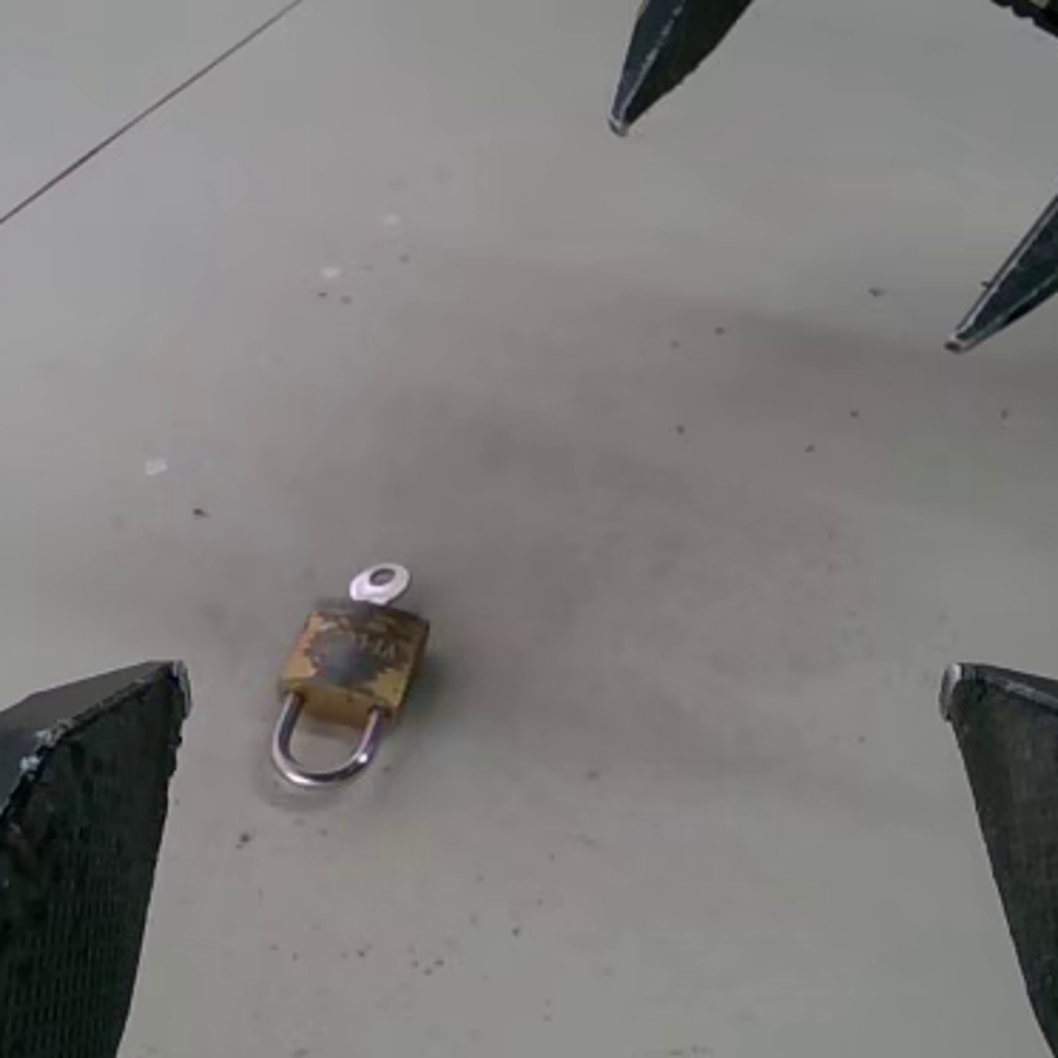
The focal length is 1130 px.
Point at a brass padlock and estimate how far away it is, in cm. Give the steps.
Position in the image: (354, 666)
Endpoints: (293, 648), (402, 703)
Span in pixels = √((402 − 293)² + (703 − 648)²) = 122 px
Real span ≈ 2.3 cm
Depth = focal length × real span / span in pixels = 1130 × 2.3 / 122 = 21.3 cm
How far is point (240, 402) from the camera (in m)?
0.27
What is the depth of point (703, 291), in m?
0.31
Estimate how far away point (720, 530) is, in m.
0.25
